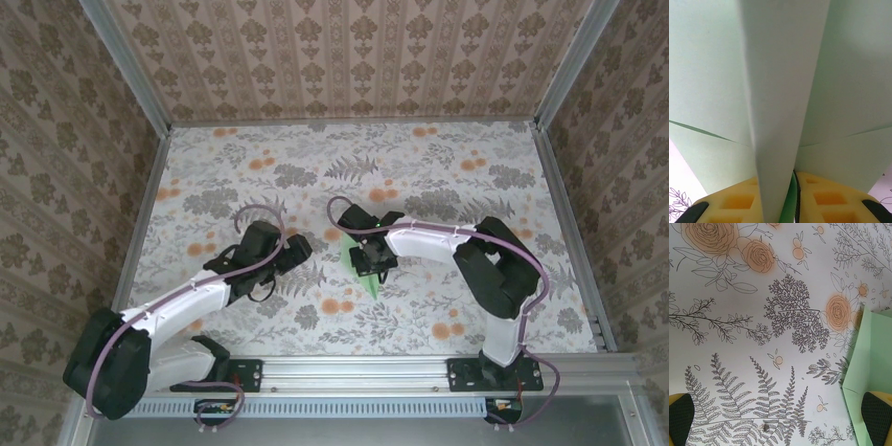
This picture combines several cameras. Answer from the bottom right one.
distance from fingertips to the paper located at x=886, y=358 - 19.3 cm
